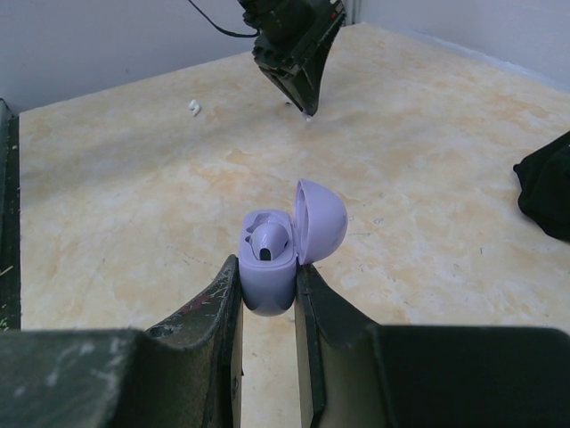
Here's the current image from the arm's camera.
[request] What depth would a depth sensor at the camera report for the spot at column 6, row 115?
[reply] ~57.5 cm
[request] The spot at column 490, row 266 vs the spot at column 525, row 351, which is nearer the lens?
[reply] The spot at column 525, row 351
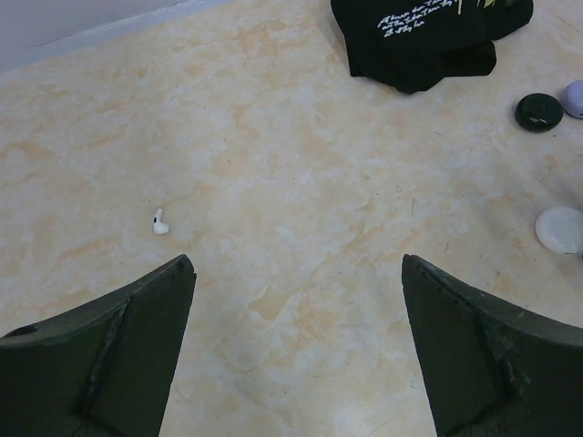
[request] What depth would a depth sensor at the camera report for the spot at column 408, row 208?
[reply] ~38.4 cm
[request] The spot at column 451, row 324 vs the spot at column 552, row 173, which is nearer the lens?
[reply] The spot at column 451, row 324
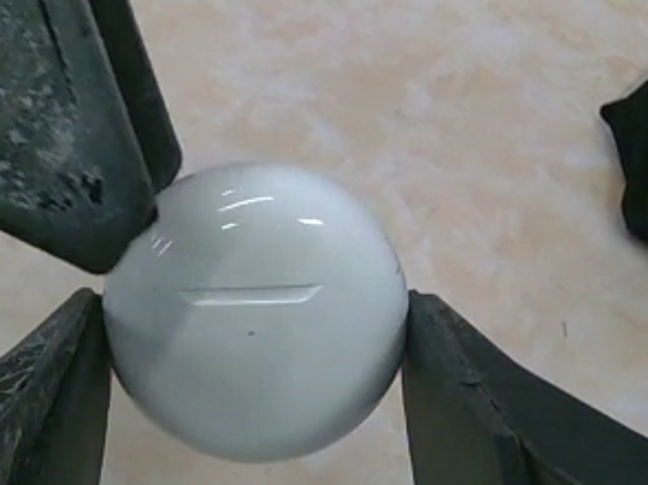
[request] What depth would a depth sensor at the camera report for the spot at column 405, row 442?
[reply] ~32.5 cm
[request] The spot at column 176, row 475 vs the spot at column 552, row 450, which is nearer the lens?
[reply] The spot at column 552, row 450
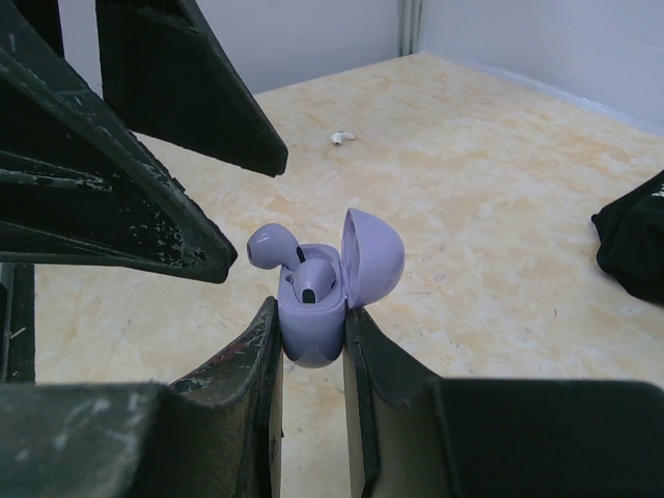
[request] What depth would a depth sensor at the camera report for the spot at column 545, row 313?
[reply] ~30.9 cm
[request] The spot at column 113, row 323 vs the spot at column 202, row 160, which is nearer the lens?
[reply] The spot at column 113, row 323
